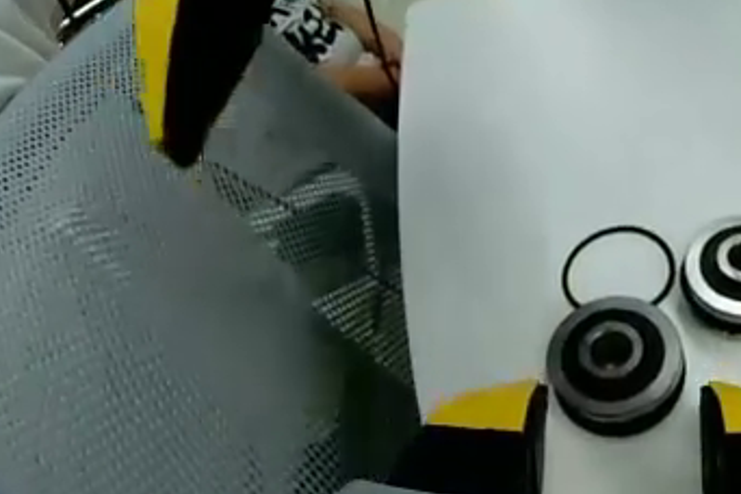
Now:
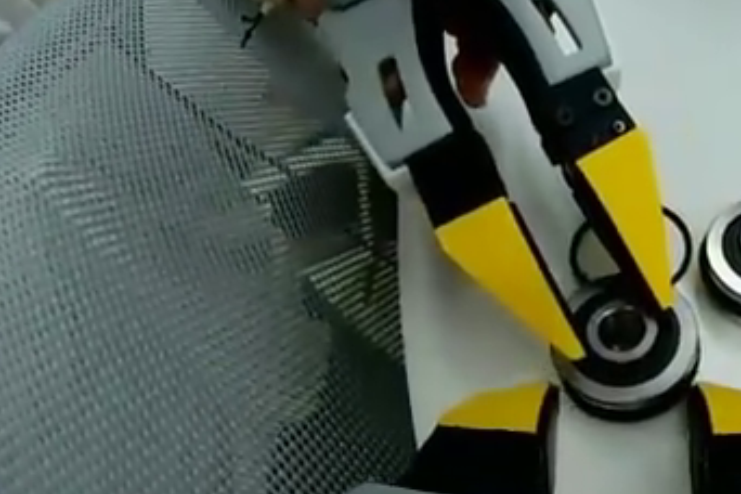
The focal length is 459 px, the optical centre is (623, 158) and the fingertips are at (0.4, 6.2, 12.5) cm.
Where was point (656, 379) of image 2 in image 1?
[643, 393]
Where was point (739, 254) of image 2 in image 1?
[716, 273]
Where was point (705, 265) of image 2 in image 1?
[685, 284]
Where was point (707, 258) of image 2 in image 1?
[686, 278]
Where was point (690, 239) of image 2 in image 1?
[672, 259]
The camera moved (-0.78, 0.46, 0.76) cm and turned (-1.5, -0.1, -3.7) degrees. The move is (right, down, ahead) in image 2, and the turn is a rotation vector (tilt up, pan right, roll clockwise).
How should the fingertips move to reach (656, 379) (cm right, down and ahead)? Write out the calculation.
In image 1: (643, 393)
Lens distortion: too large to triangulate
Estimated depth ≈ 11.3 cm
Right of the camera ≈ 0.9 cm
Down from the camera ≈ 5.9 cm
From the fingertips = (right, down, depth) - fingertips = (0.9, 5.9, 11.3) - (0.4, 6.2, 12.5) = (0.5, -0.3, -1.2) cm
Between the fingers? yes
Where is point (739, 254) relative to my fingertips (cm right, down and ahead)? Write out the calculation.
In image 1: (716, 273)
Lens distortion: small
Corrected for the turn = (716, 273) rotated by (1.5, 0.1, 3.7) degrees = (709, 266)
Shift in x = 709 - 739 = -30 px
Pixels from centre = 709 - 623 = 86 px
Depth = (focal length * move right - pixels from centre * move ahead) / shift = (459 * (-0.78) - 86 * 0.76) / (-30) = (-358.02 - 65.36) / (-30) = -423.38 / (-30) = 14.1 cm
Right of the camera ≈ 3.7 cm
Down from the camera ≈ 3.1 cm
From the fingertips = (right, down, depth) - fingertips = (3.7, 3.1, 14.1) - (0.4, 6.2, 12.5) = (3.3, -3.1, 1.6) cm
Between the fingers? no
